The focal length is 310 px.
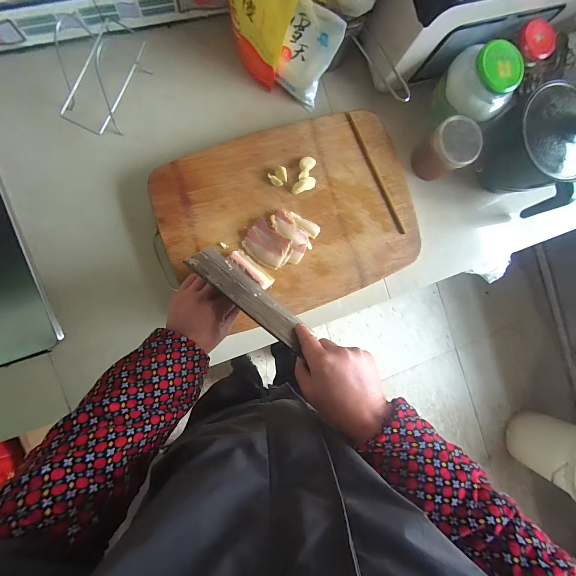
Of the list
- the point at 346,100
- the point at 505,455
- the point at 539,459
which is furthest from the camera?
the point at 505,455

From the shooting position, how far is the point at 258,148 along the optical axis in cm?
50.1

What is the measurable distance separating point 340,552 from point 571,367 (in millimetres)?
2037

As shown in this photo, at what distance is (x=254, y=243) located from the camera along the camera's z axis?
1.634 feet

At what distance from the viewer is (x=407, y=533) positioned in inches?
8.29

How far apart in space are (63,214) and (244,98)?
0.36 metres

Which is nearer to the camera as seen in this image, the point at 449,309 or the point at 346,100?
the point at 346,100

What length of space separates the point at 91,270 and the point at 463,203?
0.69 metres

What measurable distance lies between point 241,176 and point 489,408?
163.5 centimetres

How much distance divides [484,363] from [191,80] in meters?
1.65

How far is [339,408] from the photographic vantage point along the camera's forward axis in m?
0.32

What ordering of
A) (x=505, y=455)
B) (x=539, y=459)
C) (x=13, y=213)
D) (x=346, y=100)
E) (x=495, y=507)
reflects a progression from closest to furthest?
(x=495, y=507)
(x=13, y=213)
(x=346, y=100)
(x=539, y=459)
(x=505, y=455)

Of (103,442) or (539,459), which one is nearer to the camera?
(103,442)

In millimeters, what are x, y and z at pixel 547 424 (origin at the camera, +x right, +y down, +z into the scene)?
(1119, 588, 1315)

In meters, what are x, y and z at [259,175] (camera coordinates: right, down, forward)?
(-0.048, -0.186, 0.505)

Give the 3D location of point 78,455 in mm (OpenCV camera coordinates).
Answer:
(-193, 155, 282)

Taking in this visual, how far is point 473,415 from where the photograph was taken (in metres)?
1.48

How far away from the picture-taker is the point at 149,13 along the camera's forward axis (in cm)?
48.5

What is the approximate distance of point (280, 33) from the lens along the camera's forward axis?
43.5 cm

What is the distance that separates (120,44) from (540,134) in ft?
2.28

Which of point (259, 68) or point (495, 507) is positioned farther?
point (259, 68)

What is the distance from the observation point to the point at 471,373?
1.48 m

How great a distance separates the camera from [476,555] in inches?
10.72
